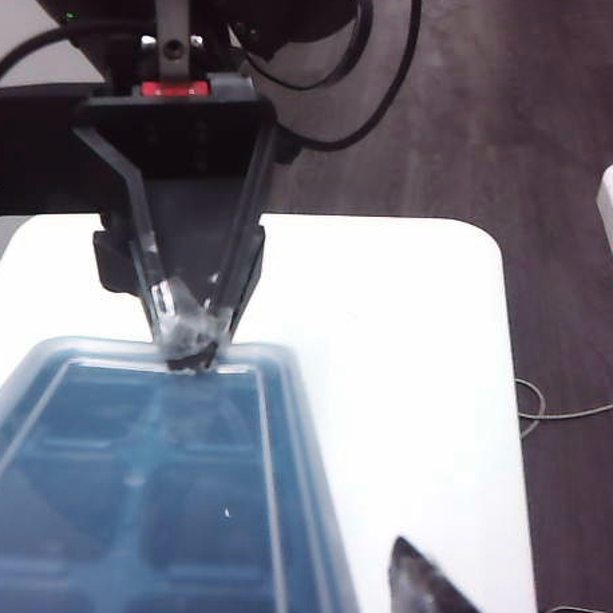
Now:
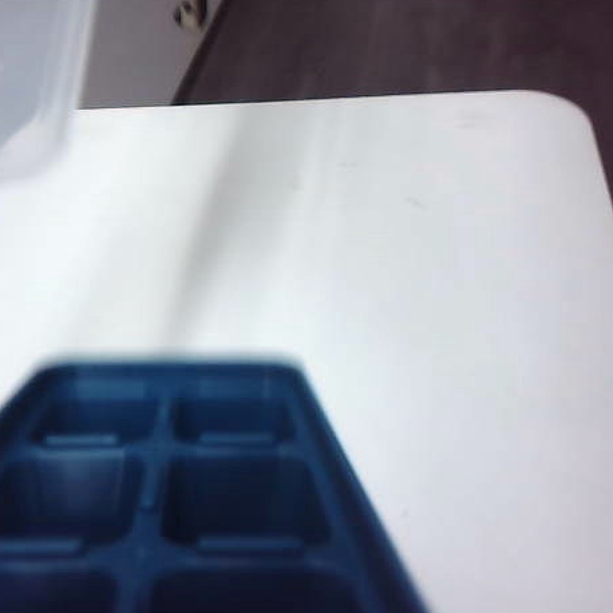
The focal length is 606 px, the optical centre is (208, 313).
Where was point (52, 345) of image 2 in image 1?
hidden
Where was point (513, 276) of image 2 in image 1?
[418, 384]
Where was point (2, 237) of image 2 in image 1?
[2, 321]
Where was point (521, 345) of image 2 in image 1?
[417, 445]
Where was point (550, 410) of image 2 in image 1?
[433, 501]
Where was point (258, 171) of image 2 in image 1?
hidden
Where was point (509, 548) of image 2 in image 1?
out of view
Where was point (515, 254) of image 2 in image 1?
[422, 366]
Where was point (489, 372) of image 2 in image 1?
[389, 466]
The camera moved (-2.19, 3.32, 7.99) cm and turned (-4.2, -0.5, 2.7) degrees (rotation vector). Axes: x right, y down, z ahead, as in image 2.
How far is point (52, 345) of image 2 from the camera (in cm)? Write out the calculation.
Same point in image 1: hidden, so can't triangulate
Estimated depth ≈ 38.3 cm
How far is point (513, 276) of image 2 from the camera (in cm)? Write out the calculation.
Same point in image 1: (418, 384)
Lens distortion: small
Corrected for the turn = (418, 384) rotated by (4.2, 0.5, -2.7) degrees = (425, 329)
Parallax in x = 425 − 513 = -88 px
Pixels from centre = 425 − 208 = 217 px
Depth = (focal length × move right − pixels from centre × move ahead) / parallax = (606 × (-2.19) − 217 × 7.99) / (-88) = (-1327.14 − 1733.83) / (-88) = -3060.97 / (-88) = 34.8 cm
